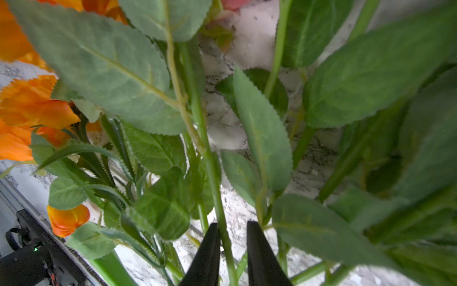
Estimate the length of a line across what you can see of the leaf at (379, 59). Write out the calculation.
Physical size ≈ 2.5 cm
Edge pixels: (366, 34), (400, 98)
Size in the image = sqrt((400 - 366)^2 + (98 - 34)^2) = 72 px
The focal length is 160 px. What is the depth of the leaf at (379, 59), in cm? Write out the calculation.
Distance from the camera = focal length * physical size / size in the image = 160 * 2.5 / 72 = 5.6 cm
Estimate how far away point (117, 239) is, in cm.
13.9
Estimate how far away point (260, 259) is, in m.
0.068
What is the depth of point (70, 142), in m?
0.141
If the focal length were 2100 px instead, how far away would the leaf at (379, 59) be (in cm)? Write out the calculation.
Distance from the camera = focal length * physical size / size in the image = 2100 * 2.5 / 72 = 72.9 cm
